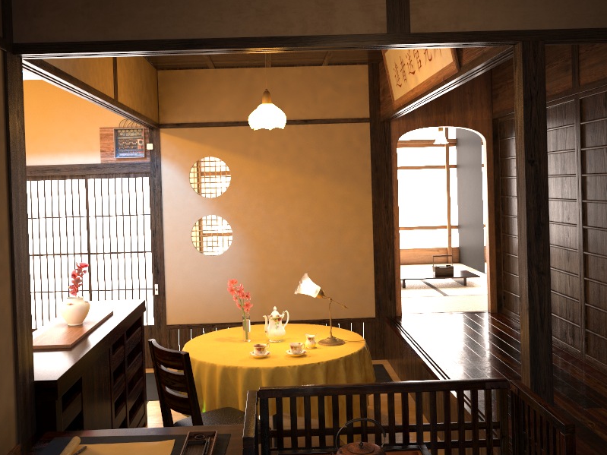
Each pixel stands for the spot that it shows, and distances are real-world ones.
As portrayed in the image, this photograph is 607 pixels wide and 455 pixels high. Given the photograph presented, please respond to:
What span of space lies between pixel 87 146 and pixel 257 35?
4291mm

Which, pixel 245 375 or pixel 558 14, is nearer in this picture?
pixel 558 14

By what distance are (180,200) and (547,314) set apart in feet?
14.7

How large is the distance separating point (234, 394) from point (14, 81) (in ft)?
7.76

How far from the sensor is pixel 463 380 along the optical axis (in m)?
3.05

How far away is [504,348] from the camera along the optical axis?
5.60 meters

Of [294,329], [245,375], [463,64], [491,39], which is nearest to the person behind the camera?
[491,39]

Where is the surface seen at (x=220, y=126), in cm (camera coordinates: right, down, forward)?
(-84, -103, 679)

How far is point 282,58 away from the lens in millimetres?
6376

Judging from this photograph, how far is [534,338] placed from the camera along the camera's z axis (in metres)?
3.08

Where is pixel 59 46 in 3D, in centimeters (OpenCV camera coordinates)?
(-107, -79, 289)

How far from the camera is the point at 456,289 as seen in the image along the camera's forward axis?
338 inches

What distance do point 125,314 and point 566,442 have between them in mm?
3087

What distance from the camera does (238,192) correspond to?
6.85m

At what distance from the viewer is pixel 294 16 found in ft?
9.66

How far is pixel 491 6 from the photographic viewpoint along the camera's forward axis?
2.98 metres

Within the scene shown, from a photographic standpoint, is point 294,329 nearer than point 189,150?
Yes

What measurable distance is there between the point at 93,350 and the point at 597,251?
3.51 metres

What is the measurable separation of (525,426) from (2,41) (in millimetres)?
2737

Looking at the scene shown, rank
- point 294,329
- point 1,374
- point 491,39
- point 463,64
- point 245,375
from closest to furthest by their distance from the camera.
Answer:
point 1,374
point 491,39
point 463,64
point 245,375
point 294,329

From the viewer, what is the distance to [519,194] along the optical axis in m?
3.11

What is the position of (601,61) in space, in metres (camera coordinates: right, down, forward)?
(2.05, -1.14, 4.64)

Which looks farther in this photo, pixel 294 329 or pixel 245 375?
pixel 294 329
